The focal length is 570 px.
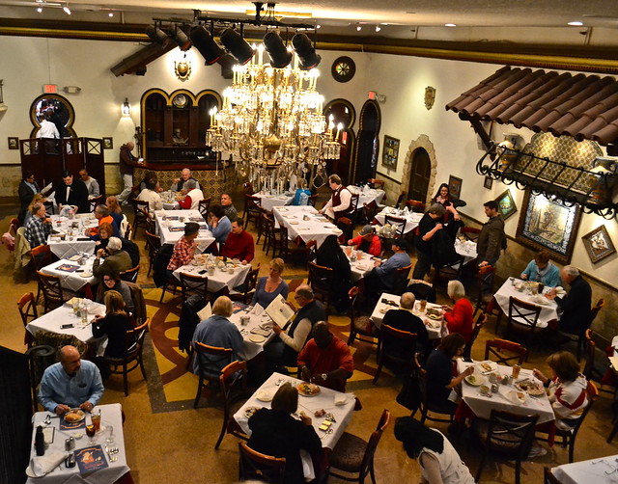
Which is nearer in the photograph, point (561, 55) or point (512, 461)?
point (512, 461)

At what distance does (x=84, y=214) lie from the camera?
34.6ft

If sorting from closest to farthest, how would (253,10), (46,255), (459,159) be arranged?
(253,10) → (46,255) → (459,159)

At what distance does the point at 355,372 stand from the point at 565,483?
3.12 m

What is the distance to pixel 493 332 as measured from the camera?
9.01 metres

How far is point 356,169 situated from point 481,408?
11451 millimetres

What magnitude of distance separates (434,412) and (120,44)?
1174 cm

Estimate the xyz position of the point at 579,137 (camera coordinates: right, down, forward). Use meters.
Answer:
(3.70, -1.43, 7.79)

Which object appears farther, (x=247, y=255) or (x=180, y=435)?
(x=247, y=255)

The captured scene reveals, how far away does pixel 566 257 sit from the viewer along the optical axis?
936cm

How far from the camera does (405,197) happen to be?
47.1 feet

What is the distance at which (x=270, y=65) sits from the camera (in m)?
7.73

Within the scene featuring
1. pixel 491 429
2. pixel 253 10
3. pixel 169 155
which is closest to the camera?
pixel 491 429

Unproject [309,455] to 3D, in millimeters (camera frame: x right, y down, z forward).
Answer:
(4, 1746, 4656)

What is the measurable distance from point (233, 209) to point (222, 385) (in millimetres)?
5160

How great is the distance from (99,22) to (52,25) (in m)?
1.05

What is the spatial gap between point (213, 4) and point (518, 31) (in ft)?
21.2

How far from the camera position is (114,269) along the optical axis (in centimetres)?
695

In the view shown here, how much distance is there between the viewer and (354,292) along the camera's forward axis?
781 cm

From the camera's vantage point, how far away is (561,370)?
5770 millimetres

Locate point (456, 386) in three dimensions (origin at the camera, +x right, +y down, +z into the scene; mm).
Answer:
(1575, 1544, 6102)

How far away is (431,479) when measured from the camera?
4.34 metres
